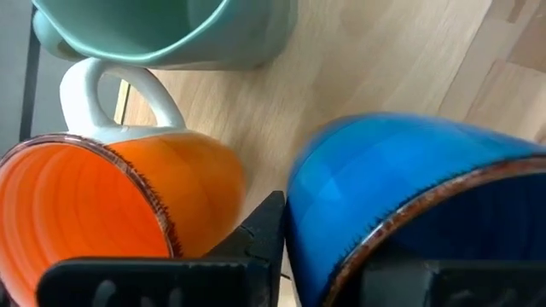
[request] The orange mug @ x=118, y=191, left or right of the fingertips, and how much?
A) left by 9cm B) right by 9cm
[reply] A
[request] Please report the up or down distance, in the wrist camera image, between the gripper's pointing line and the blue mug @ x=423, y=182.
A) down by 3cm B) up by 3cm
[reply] B
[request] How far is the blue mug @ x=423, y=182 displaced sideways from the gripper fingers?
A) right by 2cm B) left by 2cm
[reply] A
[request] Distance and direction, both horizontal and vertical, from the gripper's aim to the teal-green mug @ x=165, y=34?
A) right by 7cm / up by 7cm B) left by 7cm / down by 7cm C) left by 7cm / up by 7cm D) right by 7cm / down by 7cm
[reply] C
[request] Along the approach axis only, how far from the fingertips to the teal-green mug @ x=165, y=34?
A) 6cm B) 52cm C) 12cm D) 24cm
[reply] A
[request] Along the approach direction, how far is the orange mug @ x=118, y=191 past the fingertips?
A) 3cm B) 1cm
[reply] A
